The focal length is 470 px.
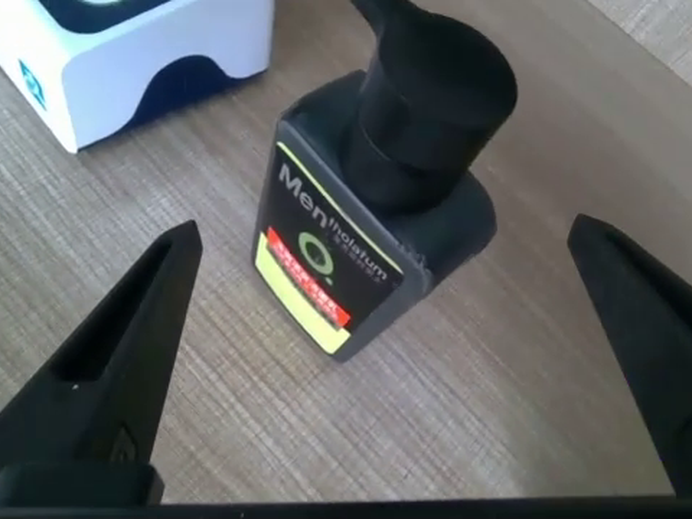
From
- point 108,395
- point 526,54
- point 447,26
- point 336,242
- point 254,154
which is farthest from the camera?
point 526,54

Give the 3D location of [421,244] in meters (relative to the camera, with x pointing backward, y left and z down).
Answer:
(-0.112, -0.018, -0.004)

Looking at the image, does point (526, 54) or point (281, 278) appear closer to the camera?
point (281, 278)

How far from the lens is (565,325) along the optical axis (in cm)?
23.2

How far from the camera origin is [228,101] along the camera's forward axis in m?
0.23

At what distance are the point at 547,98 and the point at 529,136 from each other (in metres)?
0.04

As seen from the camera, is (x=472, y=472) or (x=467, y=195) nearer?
(x=467, y=195)

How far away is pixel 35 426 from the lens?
6.6cm

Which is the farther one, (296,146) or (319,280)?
(319,280)

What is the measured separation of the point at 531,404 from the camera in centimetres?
21.0

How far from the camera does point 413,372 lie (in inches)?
7.95

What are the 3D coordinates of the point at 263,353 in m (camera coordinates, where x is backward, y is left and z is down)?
(-0.190, 0.033, 0.038)

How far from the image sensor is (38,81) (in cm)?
17.9

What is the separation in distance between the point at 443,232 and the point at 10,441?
3.61 inches

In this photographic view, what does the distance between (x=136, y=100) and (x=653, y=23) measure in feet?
1.20

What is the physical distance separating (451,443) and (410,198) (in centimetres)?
12.8

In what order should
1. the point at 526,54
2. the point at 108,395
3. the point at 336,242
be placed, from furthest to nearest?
the point at 526,54 → the point at 336,242 → the point at 108,395

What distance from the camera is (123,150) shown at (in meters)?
0.21

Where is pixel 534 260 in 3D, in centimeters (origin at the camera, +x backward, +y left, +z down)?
(-24.3, -9.8, 0.0)

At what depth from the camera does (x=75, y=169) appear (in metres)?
0.20

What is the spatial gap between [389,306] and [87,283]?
126 millimetres

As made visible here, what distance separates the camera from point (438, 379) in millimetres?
204
